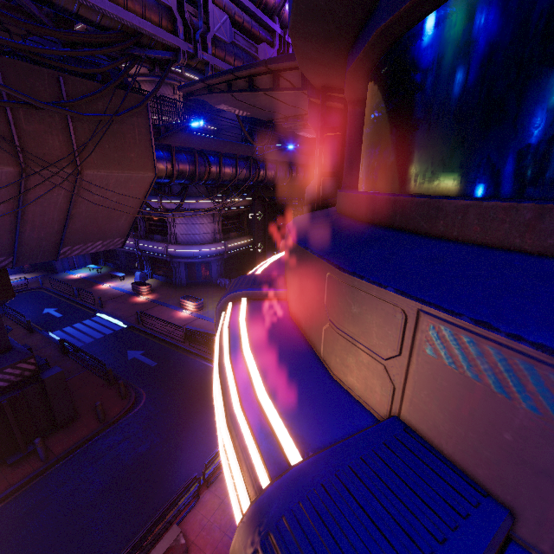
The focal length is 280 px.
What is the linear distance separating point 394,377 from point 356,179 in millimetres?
3000

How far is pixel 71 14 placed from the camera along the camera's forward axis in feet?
20.8

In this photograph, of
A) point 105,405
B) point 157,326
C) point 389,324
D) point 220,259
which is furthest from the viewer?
point 220,259

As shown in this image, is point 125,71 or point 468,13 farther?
point 125,71

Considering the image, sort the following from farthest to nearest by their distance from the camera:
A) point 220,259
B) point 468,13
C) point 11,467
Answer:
1. point 220,259
2. point 11,467
3. point 468,13

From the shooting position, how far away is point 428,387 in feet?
3.52

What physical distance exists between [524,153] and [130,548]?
36.6 feet

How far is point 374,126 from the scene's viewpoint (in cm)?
235

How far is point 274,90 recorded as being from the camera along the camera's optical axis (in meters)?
5.63

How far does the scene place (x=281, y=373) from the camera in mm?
1662

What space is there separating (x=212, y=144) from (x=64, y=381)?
45.5ft

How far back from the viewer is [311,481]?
97cm

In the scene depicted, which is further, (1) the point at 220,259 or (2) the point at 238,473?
(1) the point at 220,259

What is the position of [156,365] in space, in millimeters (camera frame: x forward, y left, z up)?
(17141, 7472, -5490)

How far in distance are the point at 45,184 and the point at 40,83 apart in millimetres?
2762

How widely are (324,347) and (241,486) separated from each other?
84cm

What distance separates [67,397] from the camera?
41.2ft

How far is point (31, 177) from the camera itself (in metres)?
8.16

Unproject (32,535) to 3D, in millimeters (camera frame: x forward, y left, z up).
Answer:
(8852, 7814, -8257)

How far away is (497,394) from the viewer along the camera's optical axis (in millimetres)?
858

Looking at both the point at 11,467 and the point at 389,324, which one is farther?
the point at 11,467

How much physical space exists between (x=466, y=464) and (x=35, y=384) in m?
15.5

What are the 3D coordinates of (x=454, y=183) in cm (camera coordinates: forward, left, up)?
(158, -101, 53)
